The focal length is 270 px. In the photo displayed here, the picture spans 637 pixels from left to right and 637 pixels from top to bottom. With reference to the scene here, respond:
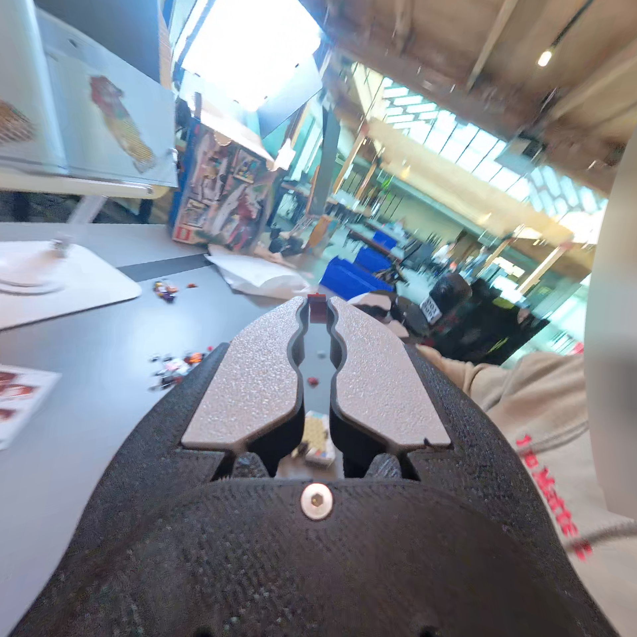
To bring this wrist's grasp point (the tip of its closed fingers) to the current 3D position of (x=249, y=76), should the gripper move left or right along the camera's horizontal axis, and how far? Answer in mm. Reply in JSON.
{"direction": "left", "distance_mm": 164}

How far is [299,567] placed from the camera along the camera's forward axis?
4.2cm

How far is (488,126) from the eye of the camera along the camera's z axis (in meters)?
4.25

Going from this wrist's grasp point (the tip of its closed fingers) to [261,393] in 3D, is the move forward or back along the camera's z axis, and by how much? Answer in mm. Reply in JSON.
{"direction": "back", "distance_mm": 68}

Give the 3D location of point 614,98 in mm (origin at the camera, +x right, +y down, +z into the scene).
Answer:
(3570, -2658, 3222)

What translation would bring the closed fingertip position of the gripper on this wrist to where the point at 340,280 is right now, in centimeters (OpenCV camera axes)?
(8.0, -12.6, 81.0)

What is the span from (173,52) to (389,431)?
0.89 m

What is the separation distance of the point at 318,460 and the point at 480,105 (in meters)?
5.82

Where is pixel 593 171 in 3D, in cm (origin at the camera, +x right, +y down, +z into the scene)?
(422.5, -225.9, 411.3)

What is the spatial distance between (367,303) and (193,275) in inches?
15.38

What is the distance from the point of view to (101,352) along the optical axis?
1.037ft

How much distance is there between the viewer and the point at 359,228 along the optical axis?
368.9 cm

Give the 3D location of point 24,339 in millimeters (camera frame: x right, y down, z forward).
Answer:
(-314, 22, 285)

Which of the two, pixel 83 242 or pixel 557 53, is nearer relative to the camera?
pixel 83 242

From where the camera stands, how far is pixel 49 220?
1.59m

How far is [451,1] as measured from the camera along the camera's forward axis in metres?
3.24

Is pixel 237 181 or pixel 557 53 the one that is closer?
pixel 237 181

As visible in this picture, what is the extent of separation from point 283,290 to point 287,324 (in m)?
0.58

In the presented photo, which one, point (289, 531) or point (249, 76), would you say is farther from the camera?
point (249, 76)

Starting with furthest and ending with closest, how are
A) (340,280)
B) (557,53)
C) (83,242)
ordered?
1. (557,53)
2. (340,280)
3. (83,242)

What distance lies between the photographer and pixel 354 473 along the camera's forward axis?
1.124ft

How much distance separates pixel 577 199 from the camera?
4771mm

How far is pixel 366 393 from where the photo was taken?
0.08 m

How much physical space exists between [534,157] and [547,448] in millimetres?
5156

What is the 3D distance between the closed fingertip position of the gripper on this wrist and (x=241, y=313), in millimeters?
419

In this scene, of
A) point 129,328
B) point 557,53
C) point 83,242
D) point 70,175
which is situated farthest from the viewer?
point 557,53

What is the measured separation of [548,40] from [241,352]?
5.06m
